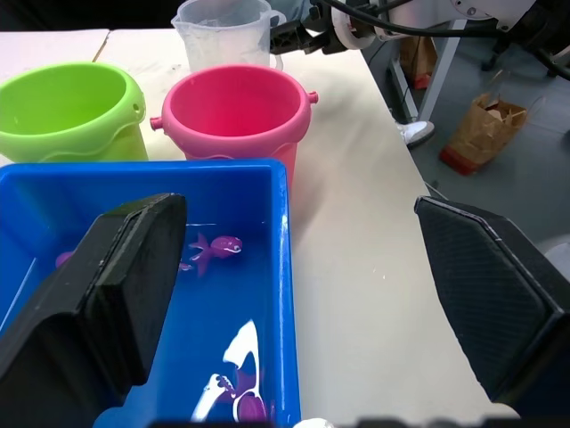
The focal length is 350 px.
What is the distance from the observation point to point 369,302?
0.265m

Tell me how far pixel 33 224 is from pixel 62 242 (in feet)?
0.094

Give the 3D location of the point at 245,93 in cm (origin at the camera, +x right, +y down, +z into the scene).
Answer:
(-3.8, -11.1, 32.9)

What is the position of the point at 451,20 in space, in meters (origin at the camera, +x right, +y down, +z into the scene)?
(0.146, -0.169, 0.307)

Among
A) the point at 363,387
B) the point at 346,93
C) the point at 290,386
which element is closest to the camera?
the point at 290,386

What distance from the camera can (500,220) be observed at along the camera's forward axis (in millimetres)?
73

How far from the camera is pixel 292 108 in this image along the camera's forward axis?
315 mm

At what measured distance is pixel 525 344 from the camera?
6.1cm

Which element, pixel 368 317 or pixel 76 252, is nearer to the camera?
pixel 76 252

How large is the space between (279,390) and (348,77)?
45.8 cm

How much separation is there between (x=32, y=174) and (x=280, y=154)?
0.175 m

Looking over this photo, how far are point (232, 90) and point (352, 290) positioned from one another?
0.208 m

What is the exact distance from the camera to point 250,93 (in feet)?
1.081

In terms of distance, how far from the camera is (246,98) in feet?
1.089

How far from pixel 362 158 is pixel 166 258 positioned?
0.332 metres

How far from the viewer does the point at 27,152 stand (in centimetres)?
25.3

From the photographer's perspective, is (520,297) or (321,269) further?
(321,269)

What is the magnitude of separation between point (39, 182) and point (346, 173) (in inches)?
10.54

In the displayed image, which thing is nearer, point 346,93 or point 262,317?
point 262,317

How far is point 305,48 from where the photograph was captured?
40.5 cm

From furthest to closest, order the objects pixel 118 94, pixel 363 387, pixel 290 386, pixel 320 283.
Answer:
pixel 118 94, pixel 320 283, pixel 363 387, pixel 290 386

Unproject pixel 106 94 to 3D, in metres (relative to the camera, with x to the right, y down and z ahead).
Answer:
(-0.170, -0.111, 0.331)

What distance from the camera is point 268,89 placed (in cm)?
32.6
